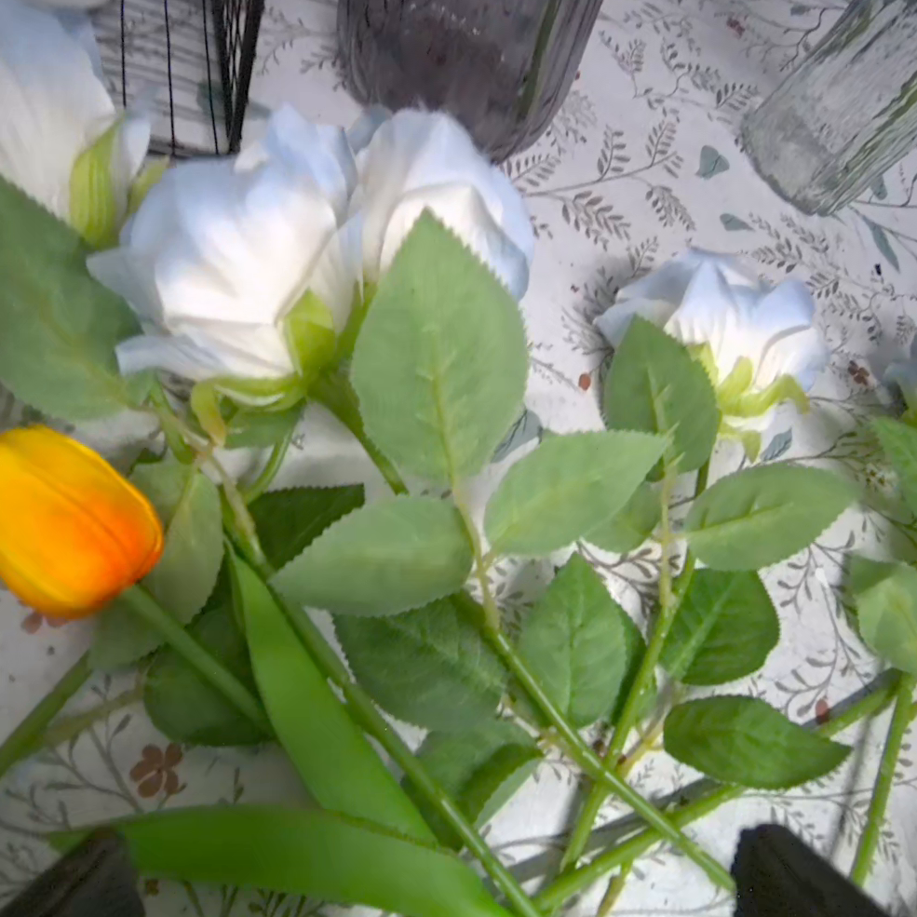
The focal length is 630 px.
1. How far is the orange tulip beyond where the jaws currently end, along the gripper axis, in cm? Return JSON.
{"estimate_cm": 6}
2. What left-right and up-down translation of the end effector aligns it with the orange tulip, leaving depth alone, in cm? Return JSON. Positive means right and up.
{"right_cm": -8, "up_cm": 2}
